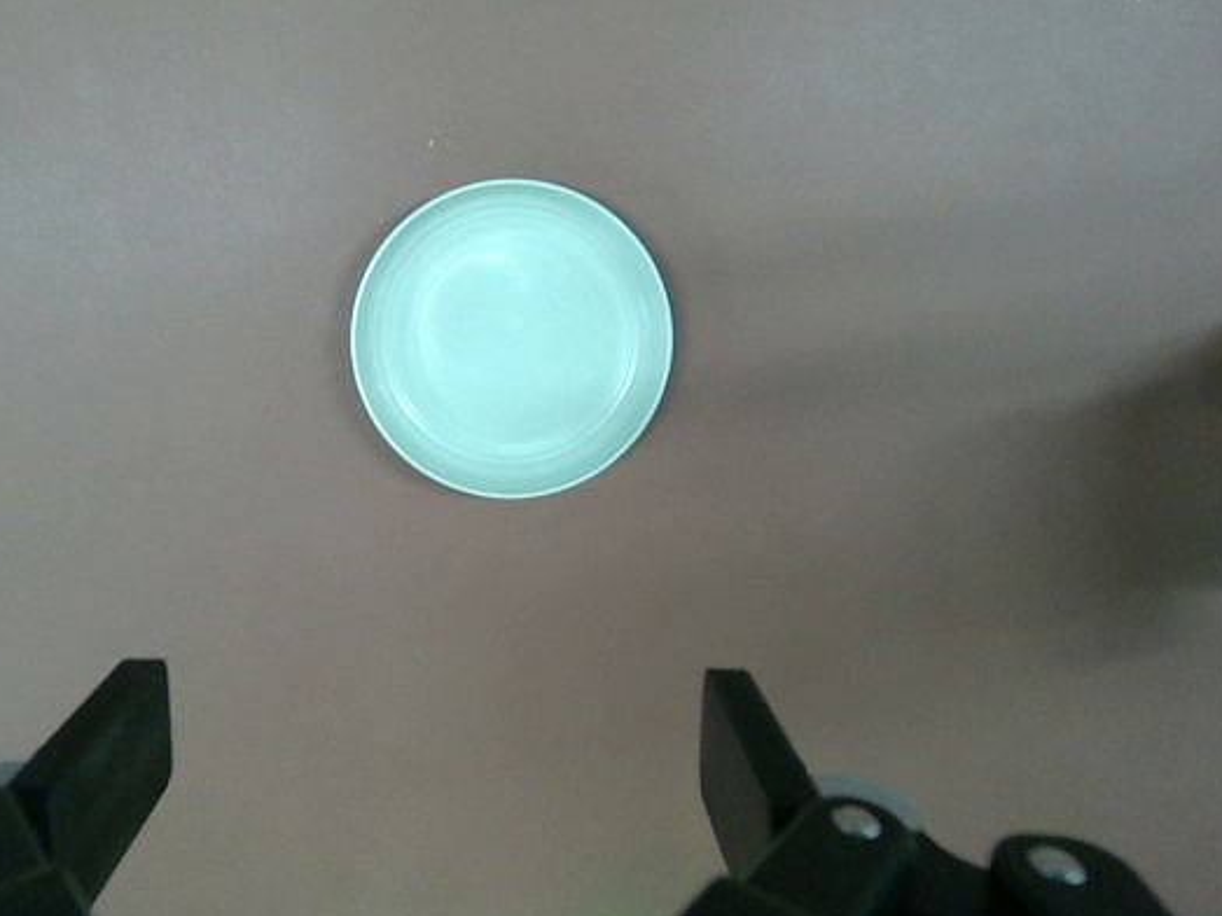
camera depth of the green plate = 21.2 inches.
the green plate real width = 7.3 inches.
